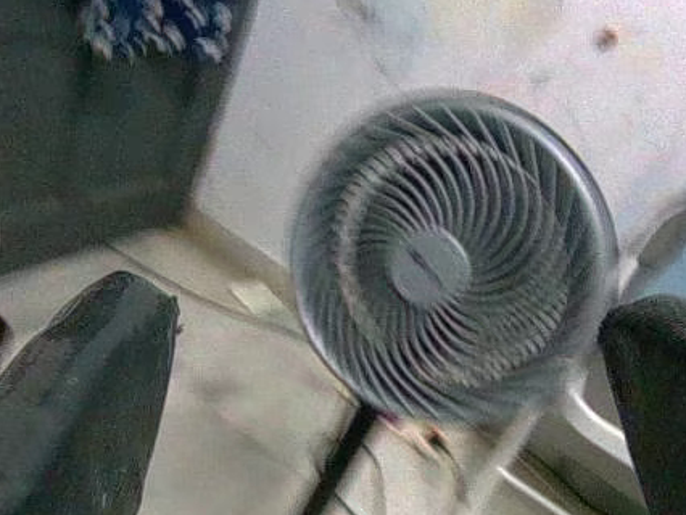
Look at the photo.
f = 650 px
pixel of the fan:
column 450, row 259
the point at column 111, row 354 / the point at column 469, row 332 distance (cm):
45.9
measured depth of the point at column 520, row 319 (cm):
49.6
